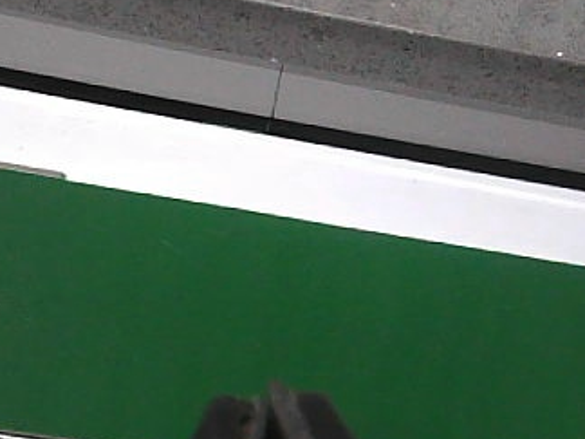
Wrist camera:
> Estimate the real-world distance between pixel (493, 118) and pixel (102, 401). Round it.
About 0.37 m
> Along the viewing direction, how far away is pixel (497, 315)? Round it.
About 0.41 m
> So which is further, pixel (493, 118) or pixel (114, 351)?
Pixel (493, 118)
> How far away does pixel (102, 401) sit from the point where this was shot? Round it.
About 0.33 m
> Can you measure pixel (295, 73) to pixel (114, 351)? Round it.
About 0.30 m
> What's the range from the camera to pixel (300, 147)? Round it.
About 0.61 m
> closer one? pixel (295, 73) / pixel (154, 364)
Pixel (154, 364)
